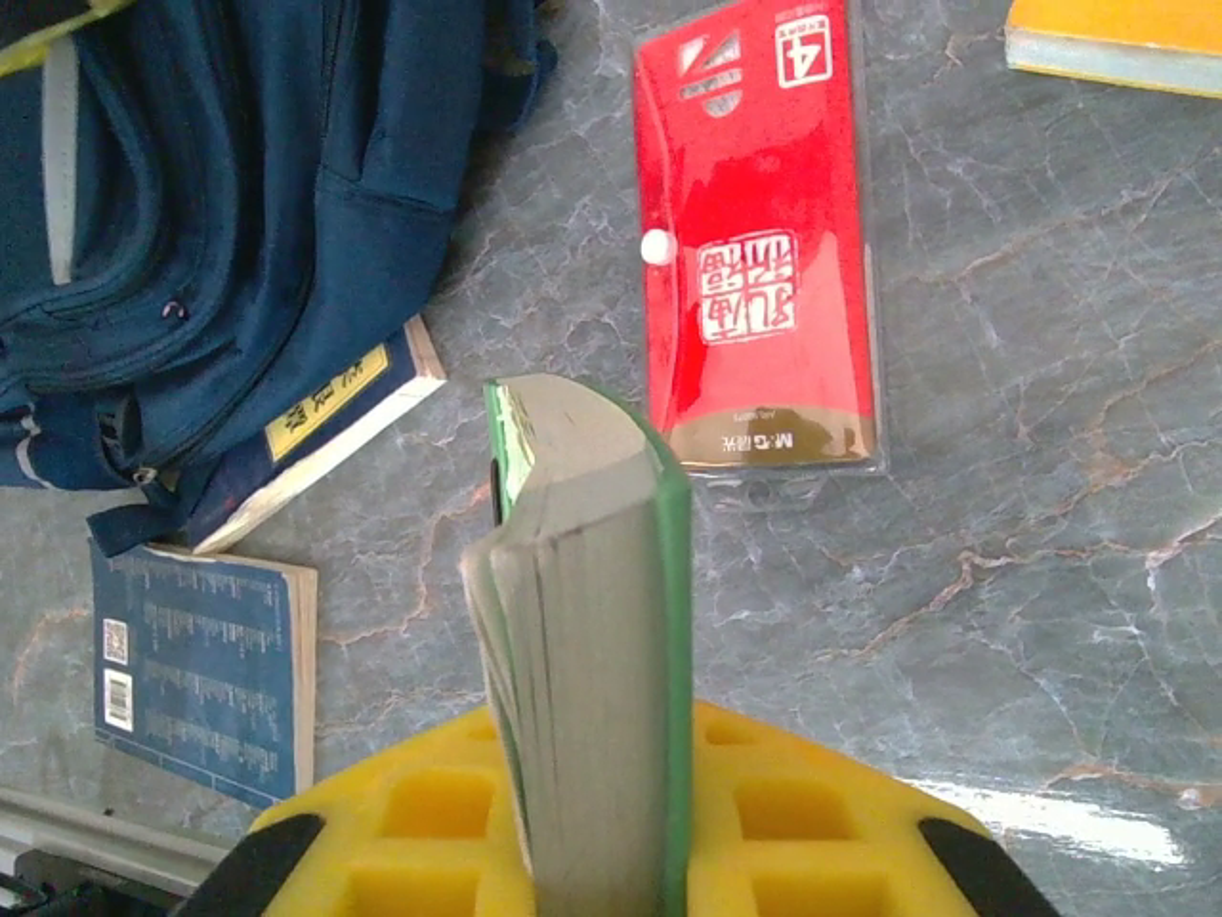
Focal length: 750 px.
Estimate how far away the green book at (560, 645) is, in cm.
5.8
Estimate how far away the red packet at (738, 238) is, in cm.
26.1
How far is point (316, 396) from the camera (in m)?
0.353
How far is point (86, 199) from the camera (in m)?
0.277
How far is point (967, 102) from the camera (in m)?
0.231
